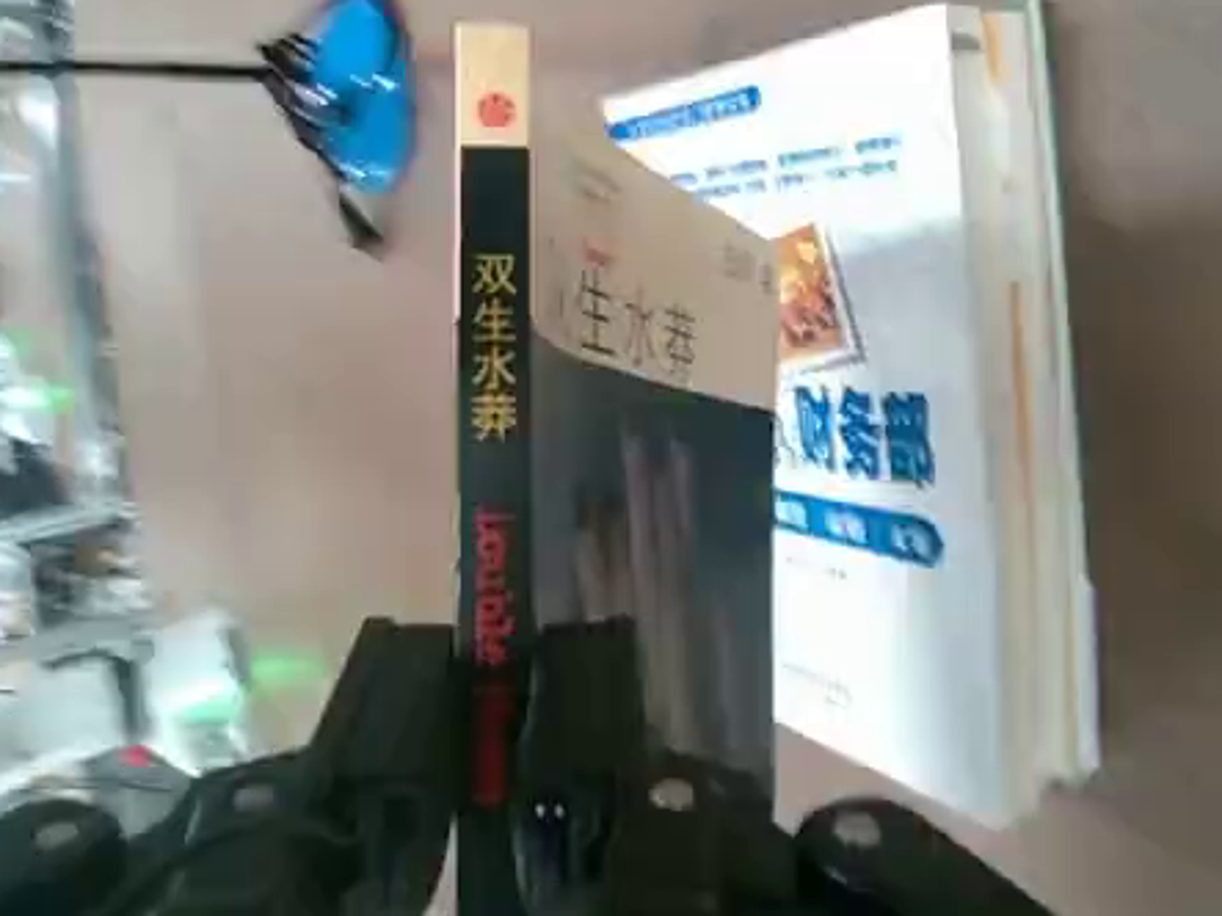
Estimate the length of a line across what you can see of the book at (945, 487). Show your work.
Physical span ≈ 23.7 cm
Edge pixels: (815, 39), (1036, 797)
Apparent span = √((1036 − 815)² + (797 − 39)²) = 790 px
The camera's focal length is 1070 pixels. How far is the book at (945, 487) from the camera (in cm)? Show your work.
Depth = focal length × physical span ÷ apparent span = 1070 × 23.7 ÷ 790 = 32.1 cm
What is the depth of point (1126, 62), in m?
0.296
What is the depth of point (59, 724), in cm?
127.3
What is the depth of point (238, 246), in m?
1.081
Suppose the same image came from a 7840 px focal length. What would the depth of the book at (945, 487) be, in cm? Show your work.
Depth = focal length × physical span ÷ apparent span = 7840 × 23.7 ÷ 790 = 235.2 cm
